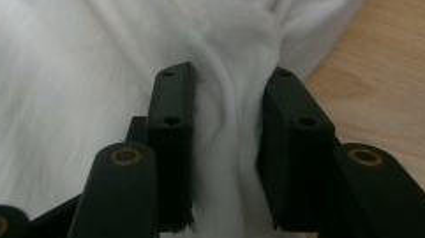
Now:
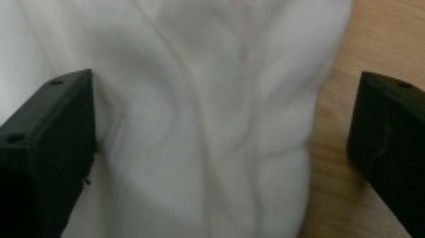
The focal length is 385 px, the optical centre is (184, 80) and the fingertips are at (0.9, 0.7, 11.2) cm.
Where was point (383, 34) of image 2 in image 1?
[407, 23]
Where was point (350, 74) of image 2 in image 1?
[376, 61]
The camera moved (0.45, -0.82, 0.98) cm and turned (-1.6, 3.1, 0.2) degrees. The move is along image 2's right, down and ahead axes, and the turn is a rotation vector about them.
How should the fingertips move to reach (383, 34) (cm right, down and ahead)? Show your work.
Same point in image 1: (407, 23)
Lens distortion: small
Corrected for the turn = (407, 23) rotated by (1.6, -3.1, -0.2) degrees = (381, 13)
Disparity in y = 13 - 34 = -21 px
Pixels from centre = 13 - 80 = -67 px
Depth = (focal length · move down - pixels from centre · move ahead) / disparity = (385 · (-0.82) - (-67) · 0.98) / (-21) = (-315.7 - (-65.66)) / (-21) = -250.04 / (-21) = 11.9 cm
Right of the camera = (x - centre x) · depth / focal length = (383 - 184) · 11.9 / 385 = 6.2 cm
Down from the camera = (y - centre y) · depth / focal length = (34 - 80) · 11.9 / 385 = -1.4 cm
From the fingertips = (right, down, depth) - fingertips = (6.2, -1.4, 11.9) - (0.9, 0.7, 11.2) = (5.3, -2.1, 0.7) cm
Between the fingers? no
